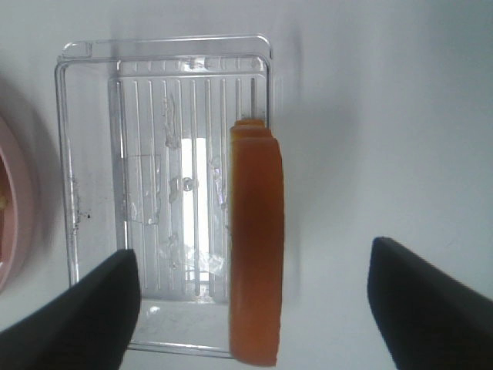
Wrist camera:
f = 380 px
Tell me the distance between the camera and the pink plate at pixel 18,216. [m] The distance between the camera and the pink plate at pixel 18,216 comes out to 0.272m.
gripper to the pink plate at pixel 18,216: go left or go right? The side of the gripper that the pink plate at pixel 18,216 is on is the left.
